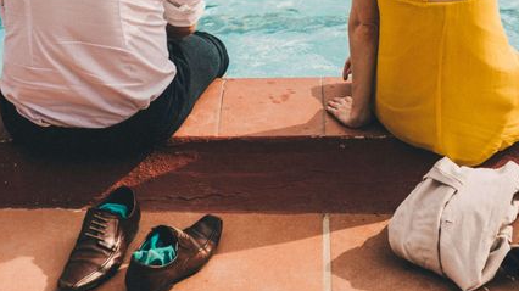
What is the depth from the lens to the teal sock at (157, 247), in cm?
271.1
